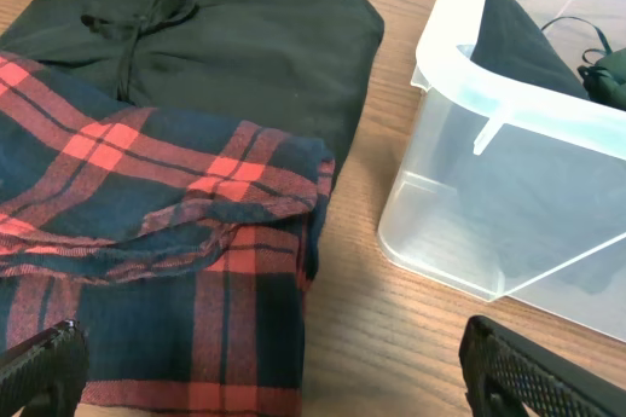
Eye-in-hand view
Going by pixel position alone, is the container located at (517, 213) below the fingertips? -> no
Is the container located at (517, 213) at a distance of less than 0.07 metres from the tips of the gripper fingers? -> no
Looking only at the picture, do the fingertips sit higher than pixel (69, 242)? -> no
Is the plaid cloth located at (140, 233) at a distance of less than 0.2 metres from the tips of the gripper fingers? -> yes
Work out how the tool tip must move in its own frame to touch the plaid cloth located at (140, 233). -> 0.060 metres to the left; 0.026 metres down; 0.092 metres forward
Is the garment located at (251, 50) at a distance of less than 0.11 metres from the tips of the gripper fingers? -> no
